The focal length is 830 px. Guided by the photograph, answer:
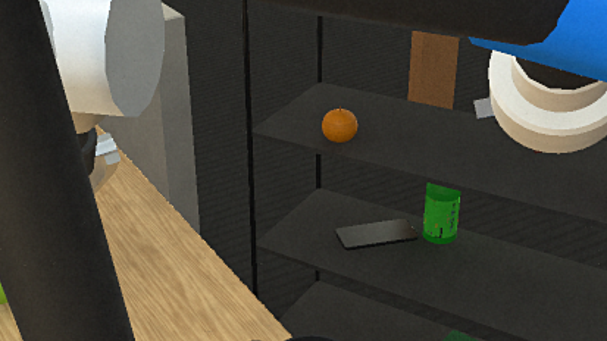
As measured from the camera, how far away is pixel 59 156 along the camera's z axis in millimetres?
343

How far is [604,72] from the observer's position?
0.399 m

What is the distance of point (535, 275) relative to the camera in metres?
1.683

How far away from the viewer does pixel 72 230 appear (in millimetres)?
360
